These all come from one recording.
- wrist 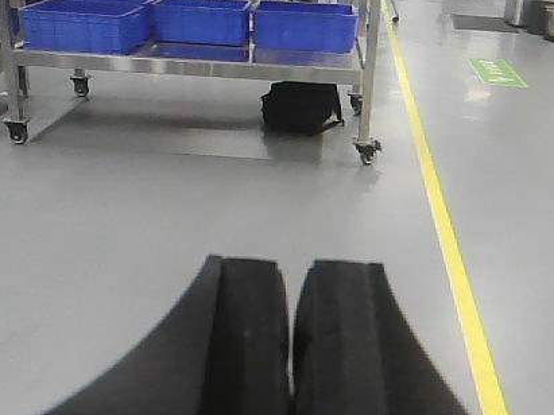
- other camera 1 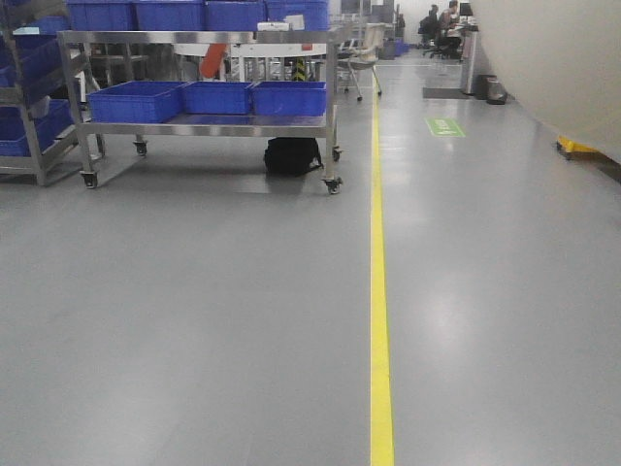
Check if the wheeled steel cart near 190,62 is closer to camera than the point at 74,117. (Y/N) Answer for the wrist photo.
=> Y
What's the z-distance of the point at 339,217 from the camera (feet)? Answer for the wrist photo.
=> That's 7.5 feet.
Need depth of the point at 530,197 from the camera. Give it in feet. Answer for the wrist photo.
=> I'd estimate 8.5 feet.
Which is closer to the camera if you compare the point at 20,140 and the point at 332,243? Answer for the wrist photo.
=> The point at 332,243 sits closer.
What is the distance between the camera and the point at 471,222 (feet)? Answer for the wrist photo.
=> Around 7.6 feet.
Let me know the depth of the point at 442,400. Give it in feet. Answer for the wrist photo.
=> The point at 442,400 sits about 0.3 feet away.
